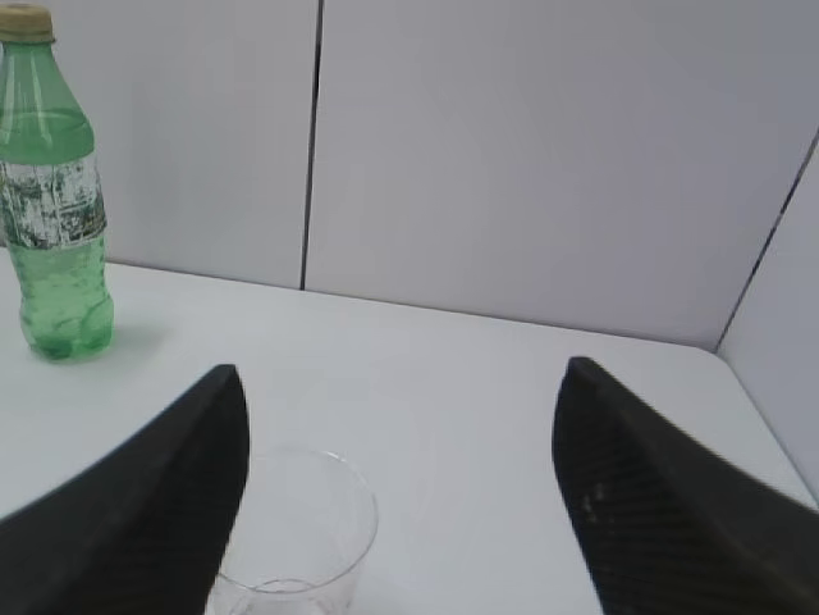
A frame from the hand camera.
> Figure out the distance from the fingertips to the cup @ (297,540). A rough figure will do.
The cup @ (297,540) is 26 centimeters away.
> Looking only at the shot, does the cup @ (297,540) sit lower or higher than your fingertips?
The cup @ (297,540) is lower in the shot.
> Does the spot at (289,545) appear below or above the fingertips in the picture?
In the picture, the spot at (289,545) is below the fingertips.
